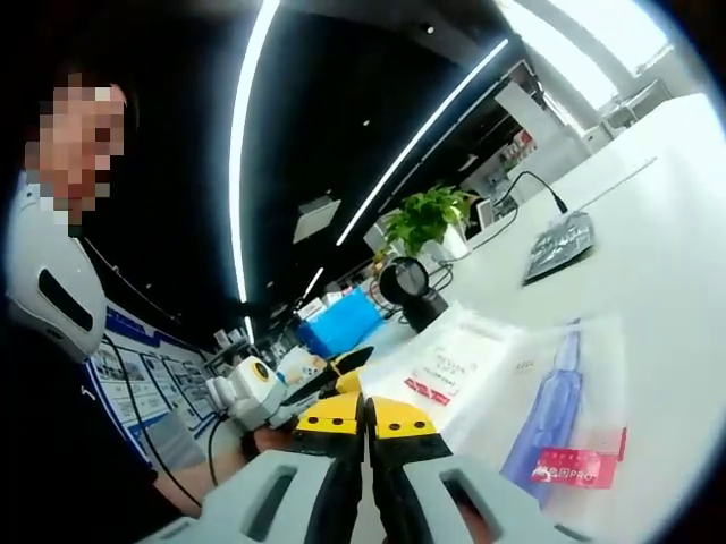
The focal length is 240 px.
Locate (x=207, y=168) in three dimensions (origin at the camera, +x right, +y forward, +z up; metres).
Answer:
(-1.771, 1.827, 1.158)

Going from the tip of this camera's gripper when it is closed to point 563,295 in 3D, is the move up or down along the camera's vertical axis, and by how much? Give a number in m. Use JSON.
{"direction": "up", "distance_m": 0.040}

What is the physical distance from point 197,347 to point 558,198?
258.09 inches

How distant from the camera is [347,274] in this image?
5.90 metres

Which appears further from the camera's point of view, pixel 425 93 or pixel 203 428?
pixel 425 93

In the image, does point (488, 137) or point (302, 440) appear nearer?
point (302, 440)

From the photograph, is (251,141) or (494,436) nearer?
(494,436)

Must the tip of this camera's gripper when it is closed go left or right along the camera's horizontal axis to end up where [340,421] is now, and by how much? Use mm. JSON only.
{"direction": "left", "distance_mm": 25}

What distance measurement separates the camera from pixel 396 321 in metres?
0.66

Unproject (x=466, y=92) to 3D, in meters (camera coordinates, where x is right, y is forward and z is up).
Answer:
(1.628, 3.187, 3.441)

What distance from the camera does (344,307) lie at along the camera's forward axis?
73.5 centimetres

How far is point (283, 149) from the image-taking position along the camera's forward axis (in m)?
2.42

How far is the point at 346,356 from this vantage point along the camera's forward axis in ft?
0.96

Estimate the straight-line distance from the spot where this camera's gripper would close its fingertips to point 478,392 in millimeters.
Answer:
73

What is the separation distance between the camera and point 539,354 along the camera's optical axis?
0.15 meters

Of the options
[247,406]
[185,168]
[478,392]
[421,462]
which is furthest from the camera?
[185,168]

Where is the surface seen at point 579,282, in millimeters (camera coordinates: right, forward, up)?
(198, 176, -3)

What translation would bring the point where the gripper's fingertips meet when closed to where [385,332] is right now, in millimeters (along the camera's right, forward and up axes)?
(8, 503, -86)

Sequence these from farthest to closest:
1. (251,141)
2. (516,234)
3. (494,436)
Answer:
(251,141), (516,234), (494,436)

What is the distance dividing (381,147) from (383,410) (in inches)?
163.94

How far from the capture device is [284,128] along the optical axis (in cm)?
212.7

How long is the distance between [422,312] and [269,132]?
8.594ft

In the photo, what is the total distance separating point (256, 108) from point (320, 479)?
258.1 cm

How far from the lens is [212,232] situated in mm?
2749

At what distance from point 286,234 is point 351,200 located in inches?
56.96

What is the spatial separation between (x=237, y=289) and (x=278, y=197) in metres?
2.56

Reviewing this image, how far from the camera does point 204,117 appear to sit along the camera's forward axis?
4.247ft
